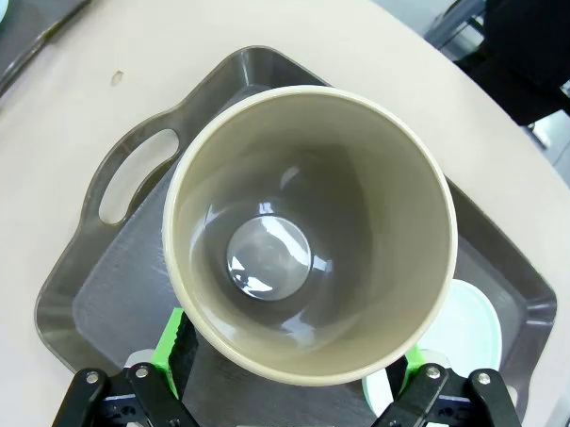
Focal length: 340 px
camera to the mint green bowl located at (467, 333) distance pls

231 millimetres

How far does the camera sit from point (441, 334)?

236 millimetres

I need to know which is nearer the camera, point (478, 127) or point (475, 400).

point (475, 400)

